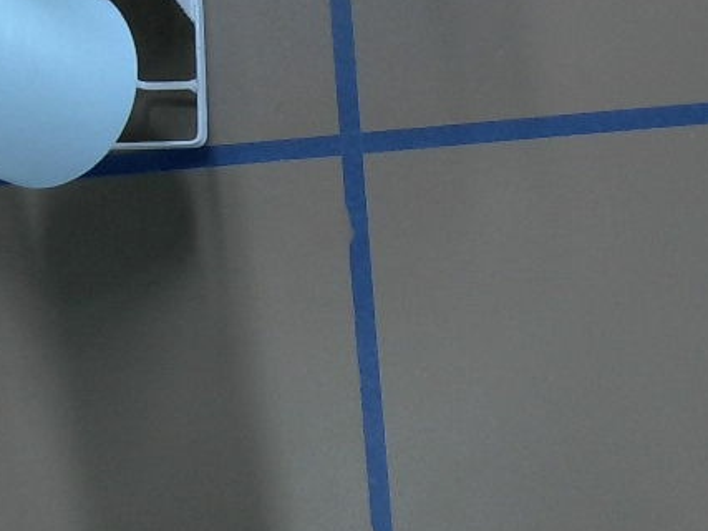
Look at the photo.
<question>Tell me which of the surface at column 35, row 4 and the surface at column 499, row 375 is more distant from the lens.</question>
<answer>the surface at column 499, row 375</answer>
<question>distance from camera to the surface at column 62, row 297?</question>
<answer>14.0 inches</answer>
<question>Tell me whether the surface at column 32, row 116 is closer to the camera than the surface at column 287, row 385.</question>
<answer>yes</answer>
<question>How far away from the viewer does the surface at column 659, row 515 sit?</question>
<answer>14.4 inches</answer>
